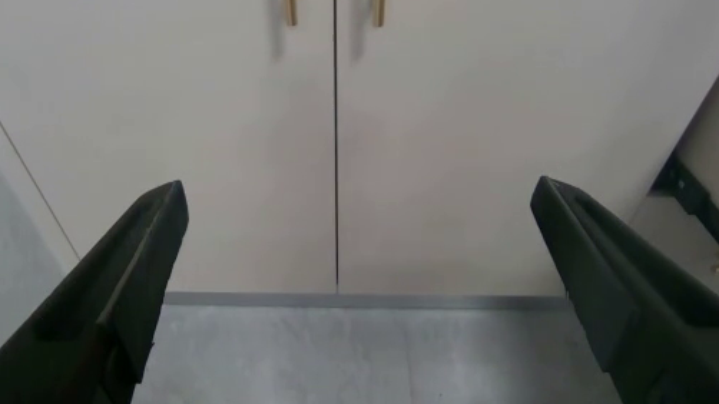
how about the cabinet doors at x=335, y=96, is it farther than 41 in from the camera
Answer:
No
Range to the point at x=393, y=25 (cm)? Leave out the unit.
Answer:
48.0
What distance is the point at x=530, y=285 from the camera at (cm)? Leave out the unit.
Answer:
78.2
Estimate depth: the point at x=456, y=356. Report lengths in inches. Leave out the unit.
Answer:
33.0
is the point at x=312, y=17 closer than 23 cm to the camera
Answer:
No
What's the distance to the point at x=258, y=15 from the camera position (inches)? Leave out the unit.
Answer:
18.3
